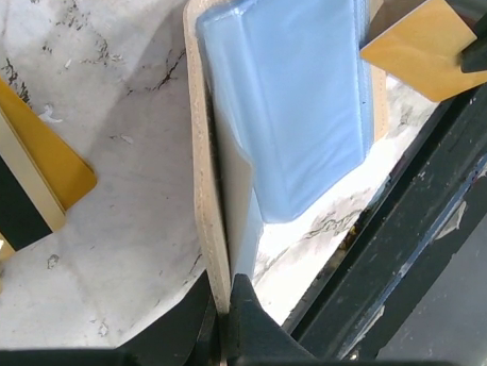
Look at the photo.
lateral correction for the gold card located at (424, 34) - right
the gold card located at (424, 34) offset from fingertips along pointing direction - 9 cm
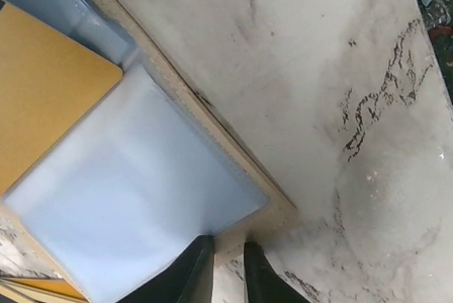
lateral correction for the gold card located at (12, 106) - left
